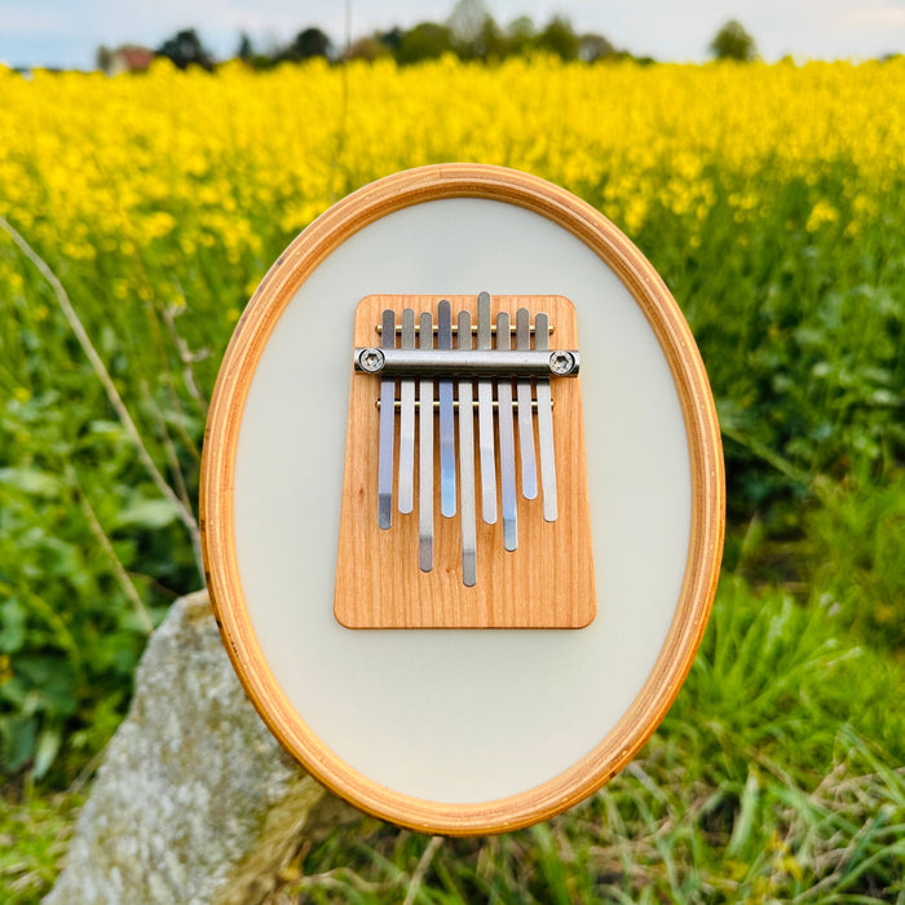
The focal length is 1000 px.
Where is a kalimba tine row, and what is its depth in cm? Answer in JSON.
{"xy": [454, 396], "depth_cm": 34.0}
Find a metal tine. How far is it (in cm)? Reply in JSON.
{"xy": [468, 463], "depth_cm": 33.1}
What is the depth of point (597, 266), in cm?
35.3
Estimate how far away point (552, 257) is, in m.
0.354
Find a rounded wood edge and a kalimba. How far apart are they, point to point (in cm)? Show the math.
Rounded wood edge: at (702, 494), depth ≈ 33.8 cm
Kalimba: at (464, 500), depth ≈ 32.9 cm
Difference across the image ≈ 8.1 cm
Depth difference = 33.8 - 32.9 = 0.9 cm
Straight-line distance = √(difference across the image² + depth difference²) = √(8.1² + 0.9²) = 8.1 cm
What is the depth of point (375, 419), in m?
0.343
